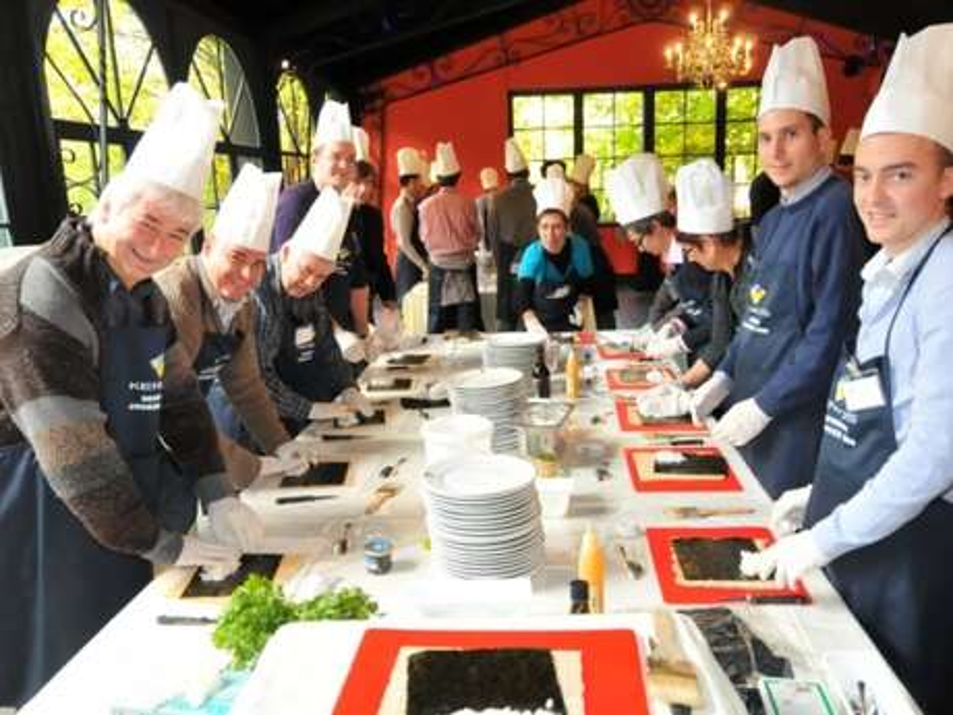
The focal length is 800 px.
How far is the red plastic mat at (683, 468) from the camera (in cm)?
180.6
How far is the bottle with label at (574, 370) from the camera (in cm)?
265.7
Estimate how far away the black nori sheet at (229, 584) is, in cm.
145.4
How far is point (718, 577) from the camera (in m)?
1.414
